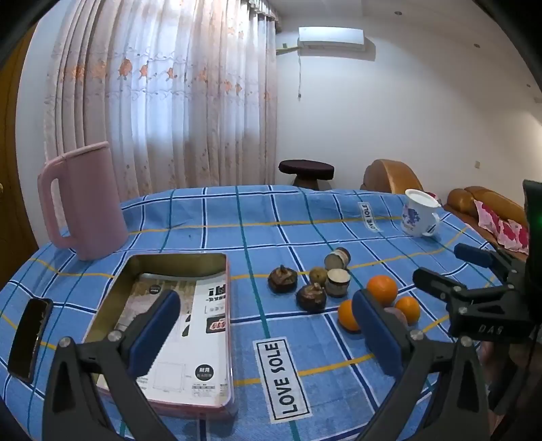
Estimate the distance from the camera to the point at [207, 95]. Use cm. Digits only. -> 123.2
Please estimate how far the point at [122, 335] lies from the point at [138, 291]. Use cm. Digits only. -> 22.8
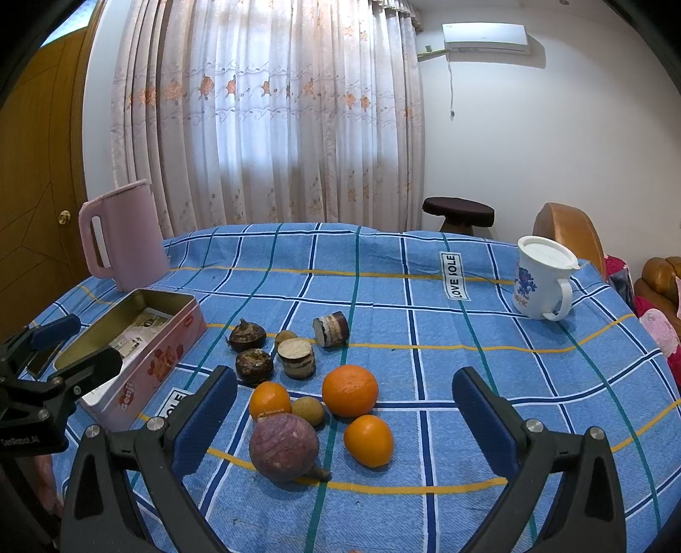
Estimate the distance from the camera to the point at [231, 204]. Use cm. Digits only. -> 114.1
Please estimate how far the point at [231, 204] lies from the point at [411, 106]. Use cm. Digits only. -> 182.2
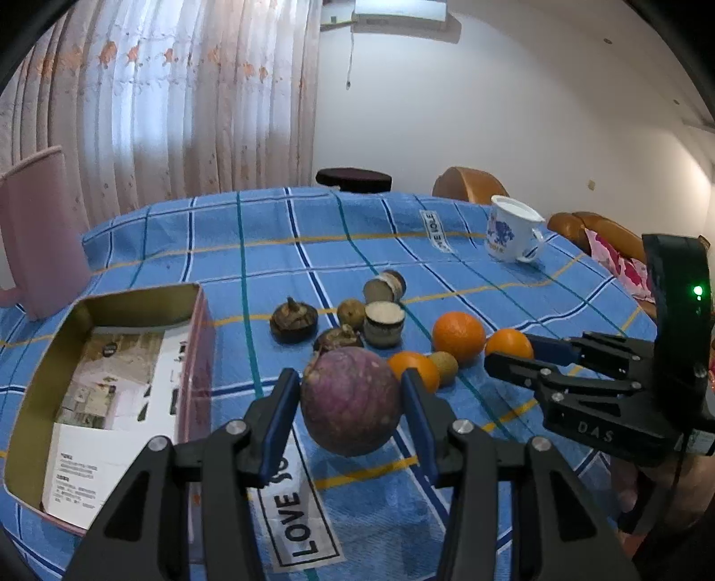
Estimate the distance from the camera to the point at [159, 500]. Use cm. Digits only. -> 4.1
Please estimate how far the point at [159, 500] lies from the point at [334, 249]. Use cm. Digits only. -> 35.2
